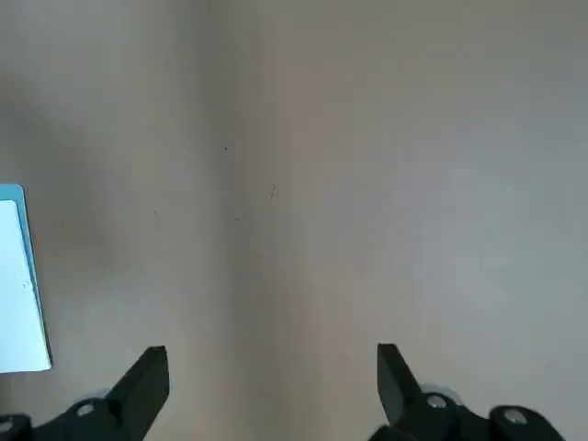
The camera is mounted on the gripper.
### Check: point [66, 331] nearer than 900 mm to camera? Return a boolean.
true

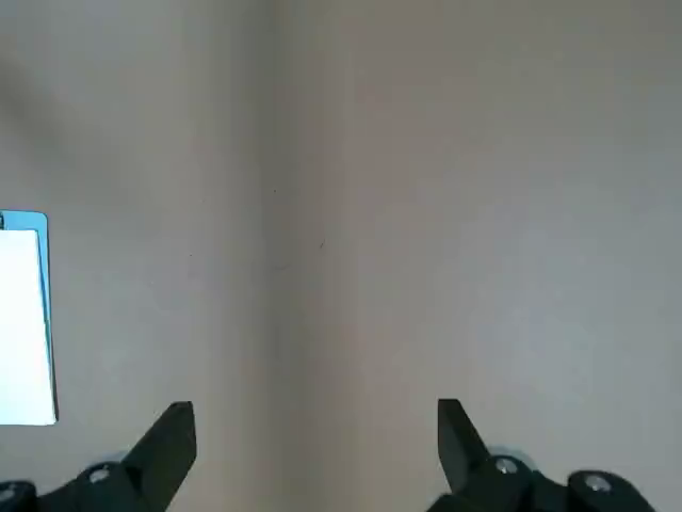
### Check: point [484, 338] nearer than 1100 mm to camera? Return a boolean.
true

